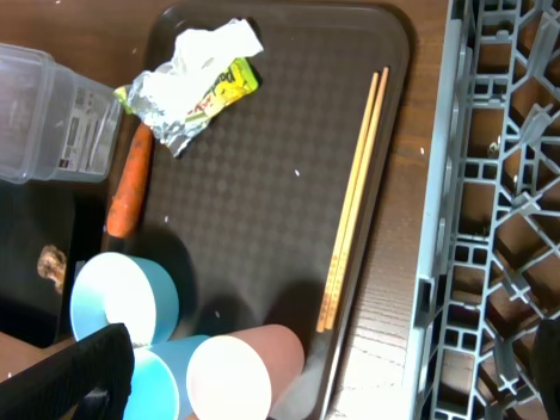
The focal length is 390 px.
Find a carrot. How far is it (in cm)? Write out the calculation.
Position in the image: (130, 191)
Edge pixels: (117, 236), (151, 130)
Span in pixels = sqrt((151 - 117)^2 + (236 - 130)^2) = 111 px
Real span ≈ 12.3 cm
Distance from the camera = focal length * real span / span in pixels = 390 * 12.3 / 111 = 43.2 cm
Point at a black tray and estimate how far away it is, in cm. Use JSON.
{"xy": [237, 232], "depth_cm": 39.5}
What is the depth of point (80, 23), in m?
0.495
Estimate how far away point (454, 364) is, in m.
0.311
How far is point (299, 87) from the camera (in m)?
0.377
